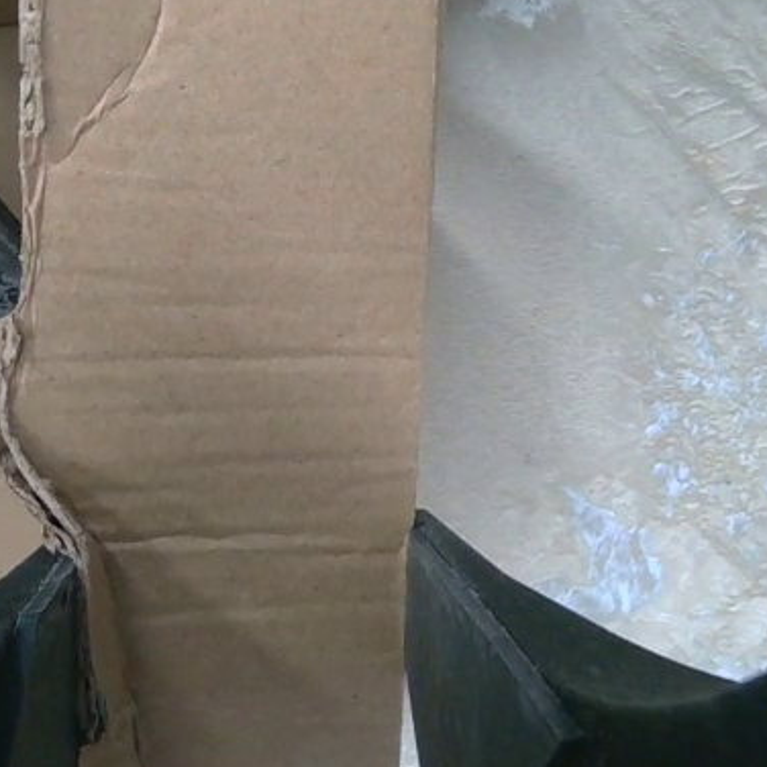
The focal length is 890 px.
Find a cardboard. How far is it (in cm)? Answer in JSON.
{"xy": [231, 37], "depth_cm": 11.9}
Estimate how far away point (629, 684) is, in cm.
7.1
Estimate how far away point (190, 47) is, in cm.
11.9
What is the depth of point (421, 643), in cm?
11.6
